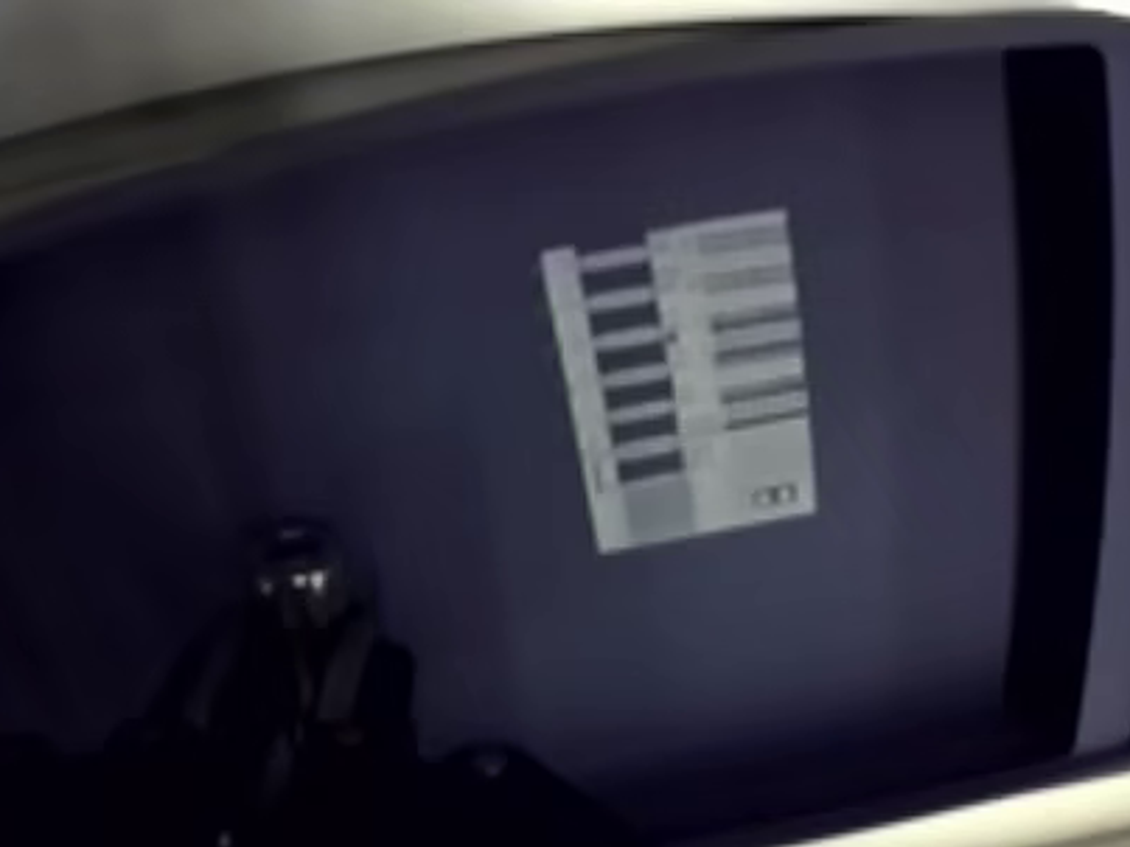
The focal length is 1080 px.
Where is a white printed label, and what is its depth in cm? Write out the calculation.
Pixel: (674, 309)
Endpoints: (571, 401), (803, 359)
Size in pixels = √((803 - 571)² + (401 - 359)²) = 236 px
True size ≈ 3.6 cm
Depth = focal length × true size / size in pixels = 1080 × 3.6 / 236 = 16.5 cm
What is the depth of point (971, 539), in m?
0.170
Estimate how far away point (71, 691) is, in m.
0.185
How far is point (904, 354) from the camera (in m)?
0.154
